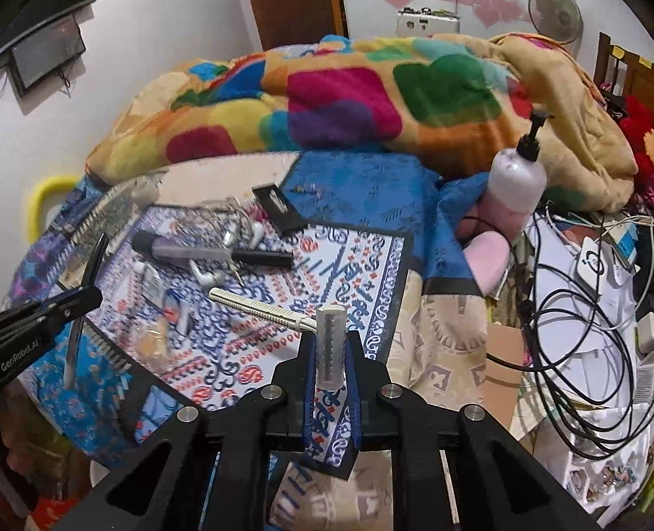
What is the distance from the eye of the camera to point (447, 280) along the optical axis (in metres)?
0.202

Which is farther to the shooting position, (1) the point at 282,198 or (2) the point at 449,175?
(2) the point at 449,175

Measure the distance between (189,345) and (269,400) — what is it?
0.137m

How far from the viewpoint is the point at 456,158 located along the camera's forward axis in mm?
291

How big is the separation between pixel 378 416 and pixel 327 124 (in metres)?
0.333

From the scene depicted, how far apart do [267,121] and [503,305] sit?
38.1cm

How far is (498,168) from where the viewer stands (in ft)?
0.775

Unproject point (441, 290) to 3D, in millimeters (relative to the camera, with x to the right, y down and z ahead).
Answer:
(93, 20, 202)

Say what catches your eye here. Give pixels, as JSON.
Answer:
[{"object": "clear ribbed plastic tube", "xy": [330, 348]}]

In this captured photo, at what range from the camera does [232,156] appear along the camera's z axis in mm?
318

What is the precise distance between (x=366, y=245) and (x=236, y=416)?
16.2 cm

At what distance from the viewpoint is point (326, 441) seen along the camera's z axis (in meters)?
0.128

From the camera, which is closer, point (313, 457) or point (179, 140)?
point (313, 457)

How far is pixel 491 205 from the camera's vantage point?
0.263 meters

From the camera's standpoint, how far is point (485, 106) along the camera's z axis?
0.265 meters

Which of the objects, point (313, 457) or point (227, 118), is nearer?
point (313, 457)

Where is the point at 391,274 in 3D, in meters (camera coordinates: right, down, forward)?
(0.045, 0.006, 0.184)

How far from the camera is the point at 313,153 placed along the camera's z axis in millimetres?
289
